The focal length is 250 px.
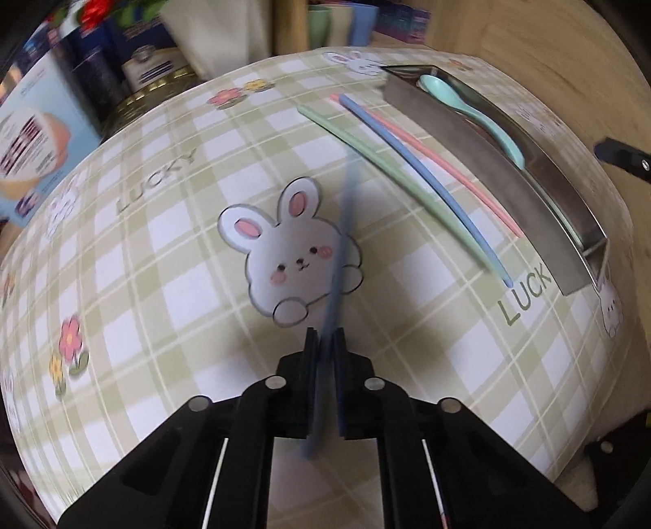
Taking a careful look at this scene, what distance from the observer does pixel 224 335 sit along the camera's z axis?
129 mm

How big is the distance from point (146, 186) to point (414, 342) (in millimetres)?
242

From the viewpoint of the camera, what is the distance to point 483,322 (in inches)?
5.21

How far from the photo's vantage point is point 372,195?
16.6cm

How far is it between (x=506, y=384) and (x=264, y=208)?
200 mm

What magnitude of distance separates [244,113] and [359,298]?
0.214 meters

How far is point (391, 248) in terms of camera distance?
0.150 meters

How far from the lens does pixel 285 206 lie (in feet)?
0.530

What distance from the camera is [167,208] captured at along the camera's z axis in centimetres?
16.3

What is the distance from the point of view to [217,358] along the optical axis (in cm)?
12.4

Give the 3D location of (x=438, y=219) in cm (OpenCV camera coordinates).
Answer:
(8.0, -3.6, 16.0)

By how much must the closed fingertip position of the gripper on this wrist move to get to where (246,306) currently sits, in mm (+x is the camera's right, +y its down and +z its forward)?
(-43, -14, 5)

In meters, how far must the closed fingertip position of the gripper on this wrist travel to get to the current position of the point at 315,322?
0.009

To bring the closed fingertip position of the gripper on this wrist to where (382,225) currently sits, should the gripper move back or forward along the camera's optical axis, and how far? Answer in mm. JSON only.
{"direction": "forward", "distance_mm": 26}

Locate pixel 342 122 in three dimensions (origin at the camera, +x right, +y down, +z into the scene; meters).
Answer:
(0.017, -0.135, 0.200)

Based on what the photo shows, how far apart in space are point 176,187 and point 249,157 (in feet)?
0.214

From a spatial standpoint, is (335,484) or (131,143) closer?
(335,484)

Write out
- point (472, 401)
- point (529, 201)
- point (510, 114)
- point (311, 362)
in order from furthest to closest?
point (510, 114), point (529, 201), point (472, 401), point (311, 362)

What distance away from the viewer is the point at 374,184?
0.559 feet

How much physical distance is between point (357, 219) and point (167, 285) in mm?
132

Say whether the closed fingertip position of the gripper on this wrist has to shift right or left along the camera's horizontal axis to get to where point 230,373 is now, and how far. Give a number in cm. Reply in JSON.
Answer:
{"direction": "left", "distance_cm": 5.0}

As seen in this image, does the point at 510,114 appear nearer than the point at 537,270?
No

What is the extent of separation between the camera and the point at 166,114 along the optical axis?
22.2cm

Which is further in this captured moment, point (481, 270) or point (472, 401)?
point (481, 270)

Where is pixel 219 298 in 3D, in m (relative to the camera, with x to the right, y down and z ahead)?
(-0.061, 0.017, 0.137)

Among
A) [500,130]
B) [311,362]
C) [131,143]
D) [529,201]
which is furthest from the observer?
[131,143]

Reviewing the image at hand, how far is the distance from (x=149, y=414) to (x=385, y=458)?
0.143 m
